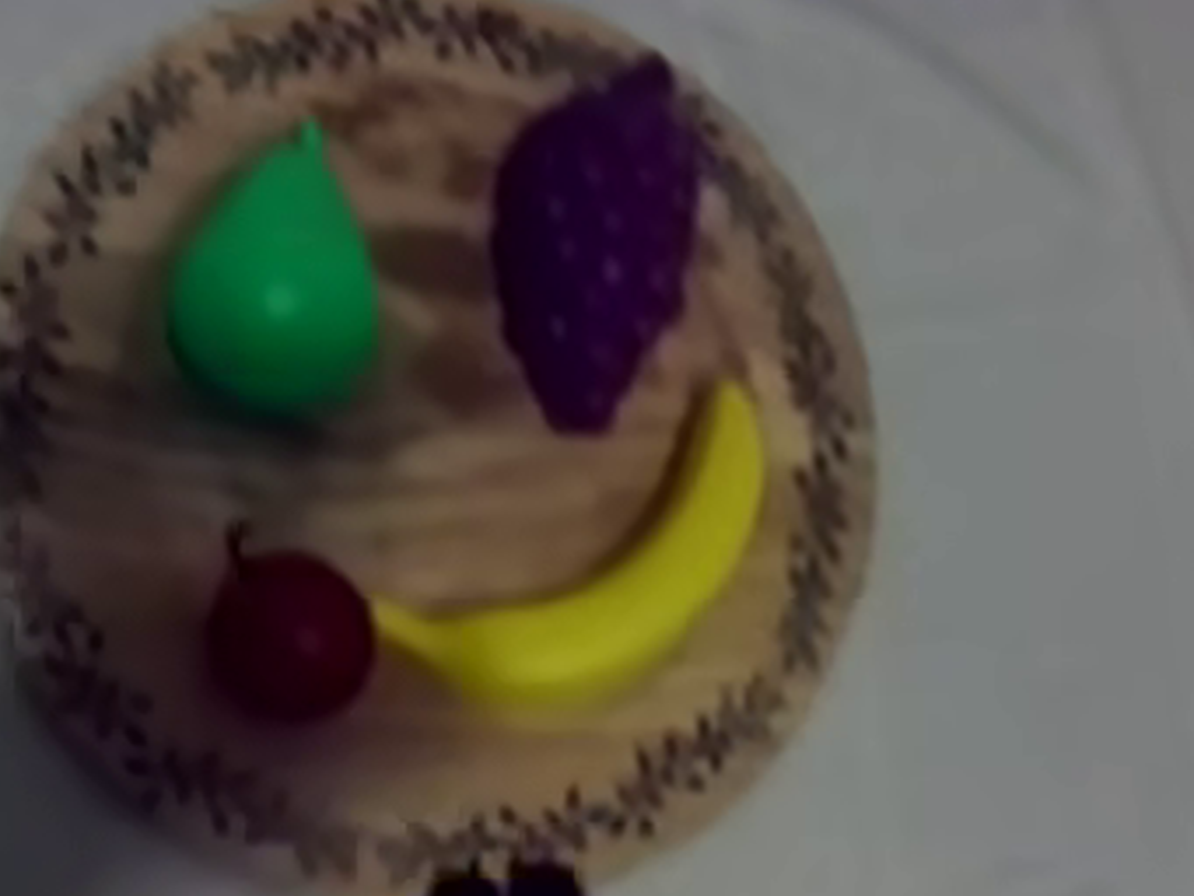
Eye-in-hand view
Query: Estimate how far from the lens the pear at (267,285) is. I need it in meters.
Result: Looks like 0.367 m.
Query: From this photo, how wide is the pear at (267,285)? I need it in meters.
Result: I'd say 0.060 m.
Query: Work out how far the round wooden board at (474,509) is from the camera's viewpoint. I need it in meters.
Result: Approximately 0.434 m.
